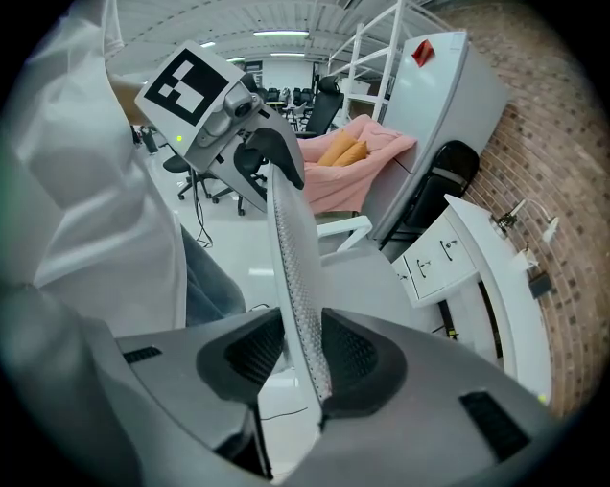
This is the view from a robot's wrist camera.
Point (330, 201) lies at roughly 95 cm from the camera.
The camera is separated from point (180, 172) by 109 cm.
Straight-line distance, point (330, 201) to point (180, 172): 149 cm.
The segment joining point (290, 139) and point (225, 237) has a length of 123 cm.
Point (225, 160) appears at a camera distance of 13 cm.
Looking through the camera, point (412, 184) is about 76 cm away.
From the camera's viewpoint, the farther of point (218, 242) and point (290, 139) is point (218, 242).
